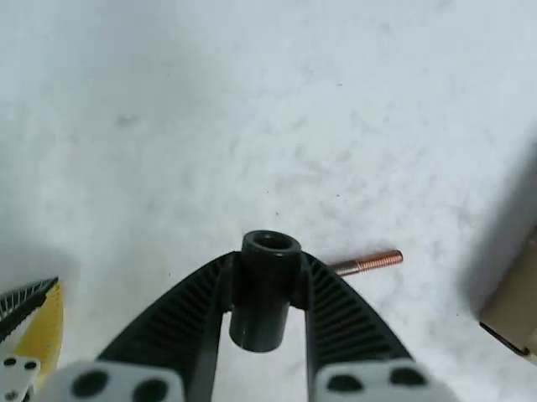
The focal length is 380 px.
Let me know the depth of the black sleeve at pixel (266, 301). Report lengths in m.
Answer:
0.123 m
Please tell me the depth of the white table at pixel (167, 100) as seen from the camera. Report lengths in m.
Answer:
0.249 m
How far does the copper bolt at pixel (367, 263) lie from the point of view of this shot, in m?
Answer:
0.240 m
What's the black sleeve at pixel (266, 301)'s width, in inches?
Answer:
0.8 in
